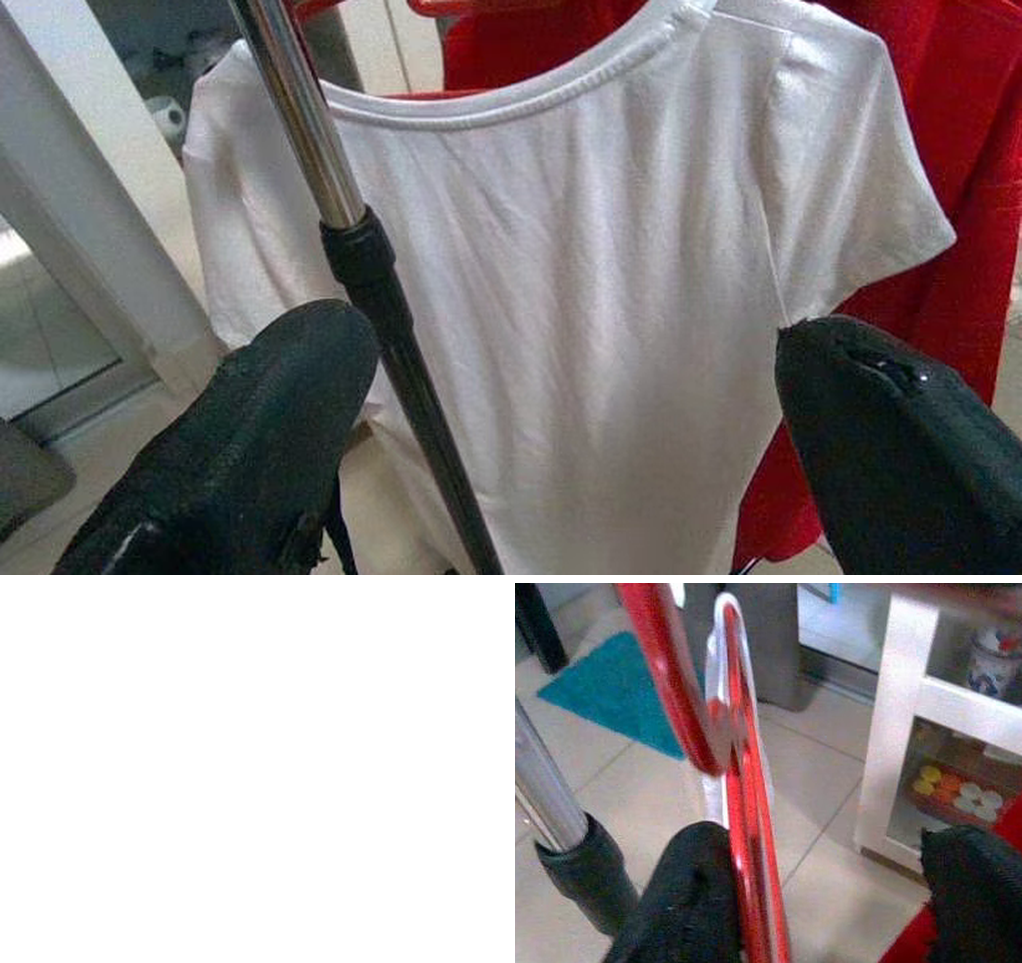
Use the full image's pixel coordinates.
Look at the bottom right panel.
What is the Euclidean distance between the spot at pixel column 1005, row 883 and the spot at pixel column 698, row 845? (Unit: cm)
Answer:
They're about 4.7 cm apart.
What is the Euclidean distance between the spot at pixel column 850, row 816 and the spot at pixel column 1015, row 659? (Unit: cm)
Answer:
They're about 45.4 cm apart.
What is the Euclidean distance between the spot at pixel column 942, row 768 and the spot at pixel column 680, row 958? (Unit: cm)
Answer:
They're about 93.1 cm apart.
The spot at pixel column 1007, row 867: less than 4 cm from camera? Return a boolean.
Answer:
False
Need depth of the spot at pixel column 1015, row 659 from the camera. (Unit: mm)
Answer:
That's 702 mm.
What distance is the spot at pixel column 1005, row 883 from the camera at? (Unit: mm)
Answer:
Somewhere near 72 mm.
